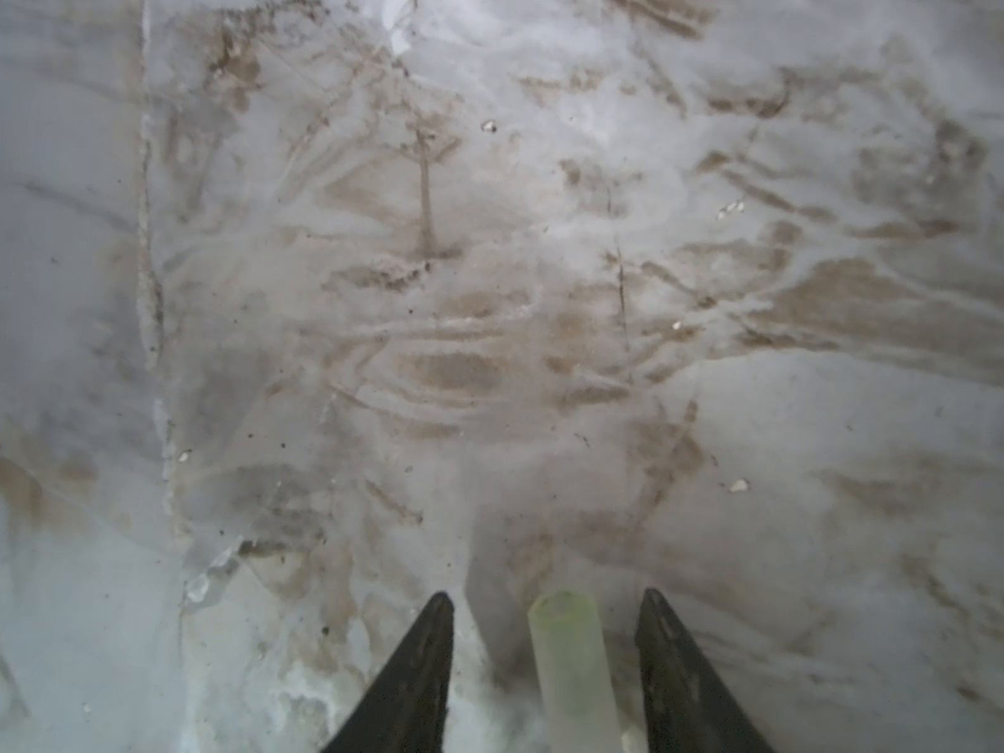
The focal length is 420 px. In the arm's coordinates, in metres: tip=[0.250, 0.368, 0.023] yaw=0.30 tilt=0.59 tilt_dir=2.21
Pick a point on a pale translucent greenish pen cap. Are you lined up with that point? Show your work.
Pale translucent greenish pen cap: at (573, 657)
Spot straight below the gripper: (553, 605)
Error right in the picture: about 0.005 m
Error up in the picture: about -0.010 m
Picture right, in the arm's axes = (cos(yaw), sin(yaw)) = (cos(0.30), sin(0.30)) = (0.955, 0.296)
Picture up, in the arm's axes = (-sin(yaw), cos(yaw)) = (-0.296, 0.955)
Move = error right * picture right + error up * picture up = 0.005 * (0.955, 0.296) + (-0.010) * (-0.296, 0.955) = (0.008, -0.008) m
Goal = tip + move = (0.250, 0.368) + (0.008, -0.008) = (0.258, 0.360) m
Length of the move = sqrt(0.008^2 + (-0.008)^2) = 0.011 m
Lined up (within 0.02 m)? 0.011 < 0.02, so yes
